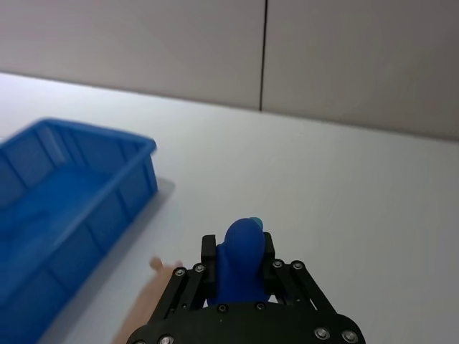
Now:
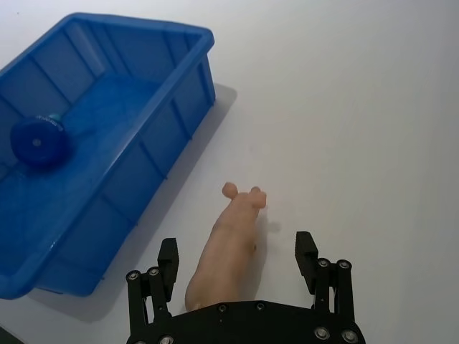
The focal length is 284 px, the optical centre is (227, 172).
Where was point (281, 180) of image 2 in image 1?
hidden
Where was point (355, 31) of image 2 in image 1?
[268, 143]
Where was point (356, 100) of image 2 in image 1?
[266, 194]
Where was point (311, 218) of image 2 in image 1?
hidden
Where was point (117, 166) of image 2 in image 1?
[65, 242]
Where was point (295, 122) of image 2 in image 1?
[219, 210]
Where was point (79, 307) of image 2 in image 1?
out of view
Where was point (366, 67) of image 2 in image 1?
[274, 170]
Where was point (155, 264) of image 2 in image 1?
[86, 333]
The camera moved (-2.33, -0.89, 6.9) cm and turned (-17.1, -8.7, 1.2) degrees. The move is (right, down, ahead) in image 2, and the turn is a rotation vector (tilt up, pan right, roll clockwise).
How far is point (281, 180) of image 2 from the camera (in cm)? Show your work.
Same point in image 1: hidden, so can't triangulate
Depth: about 23.8 cm
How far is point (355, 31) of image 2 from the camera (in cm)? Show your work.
Same point in image 1: (268, 143)
Lens distortion: small
With the camera's turn undone = (268, 143) rotated by (17.1, 8.7, -1.2) degrees = (317, 47)
Parallax in x = 317 - 355 = -38 px
Pixels from centre = 317 - 227 = 90 px
Depth = (focal length * move right - pixels from centre * move ahead) / parallax = (284 * (-2.33) - 90 * 6.9) / (-38) = (-661.72 - 621) / (-38) = -1282.72 / (-38) = 33.8 cm
